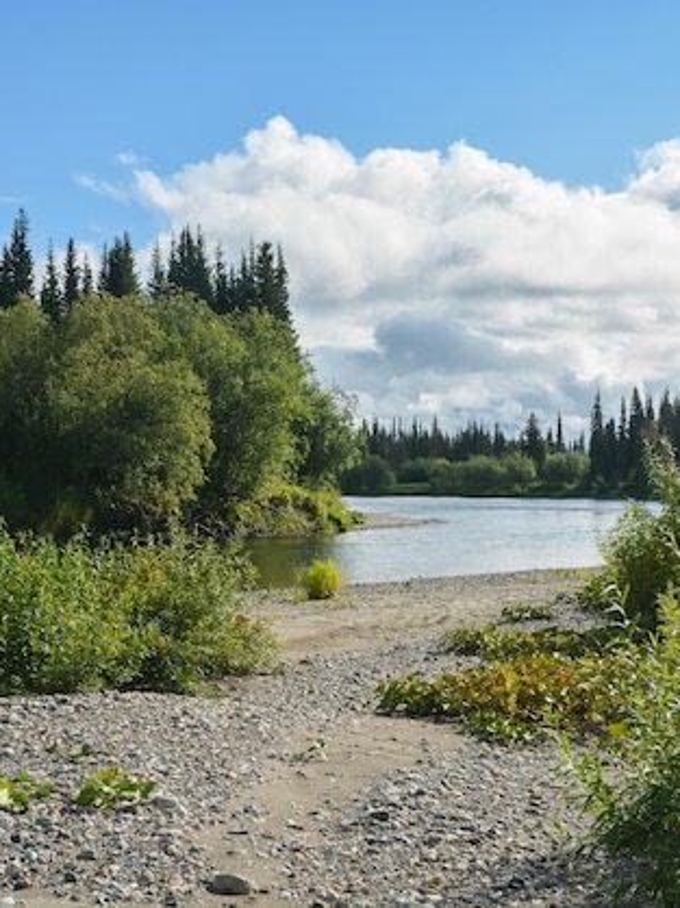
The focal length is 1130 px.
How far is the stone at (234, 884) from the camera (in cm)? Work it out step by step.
Endpoints: (207, 884), (254, 885)
Real span ≈ 24.4 cm
Span in pixels = √((254 − 207)² + (885 − 884)²) = 47 px
Distance = focal length × real span ÷ span in pixels = 1130 × 24.4 ÷ 47 = 586.6 cm
